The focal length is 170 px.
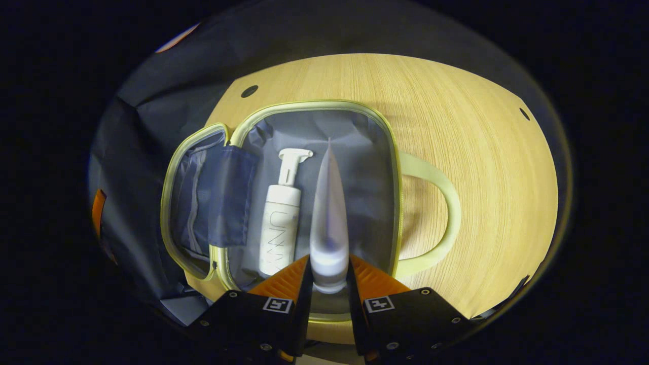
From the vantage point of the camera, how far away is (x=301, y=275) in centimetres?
10.4

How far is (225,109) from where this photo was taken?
347 millimetres

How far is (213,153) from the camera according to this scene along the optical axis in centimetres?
24.8

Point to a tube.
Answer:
(328,213)

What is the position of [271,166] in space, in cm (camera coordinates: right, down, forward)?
(-8.1, -3.6, 23.6)

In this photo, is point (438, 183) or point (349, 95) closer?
point (438, 183)

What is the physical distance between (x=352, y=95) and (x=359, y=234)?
10.61 inches

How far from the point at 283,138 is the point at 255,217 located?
0.14 metres

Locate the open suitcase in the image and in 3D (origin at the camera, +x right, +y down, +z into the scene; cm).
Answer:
(314, 109), at (-1.3, -11.5, 19.0)

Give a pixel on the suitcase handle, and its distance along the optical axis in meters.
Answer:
(454, 213), 0.123 meters

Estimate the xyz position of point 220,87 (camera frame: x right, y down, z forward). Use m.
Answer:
(-0.345, -0.376, 0.358)

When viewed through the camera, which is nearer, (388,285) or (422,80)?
(388,285)

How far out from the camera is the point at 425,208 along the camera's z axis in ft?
0.63

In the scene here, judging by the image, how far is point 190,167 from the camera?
0.856 ft

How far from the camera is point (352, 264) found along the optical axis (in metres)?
0.12

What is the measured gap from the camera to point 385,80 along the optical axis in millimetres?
245

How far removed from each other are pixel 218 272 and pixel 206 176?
0.20 meters

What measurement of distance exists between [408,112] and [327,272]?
283 mm

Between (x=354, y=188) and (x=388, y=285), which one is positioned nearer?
(x=388, y=285)

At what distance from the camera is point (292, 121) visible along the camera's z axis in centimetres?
21.1
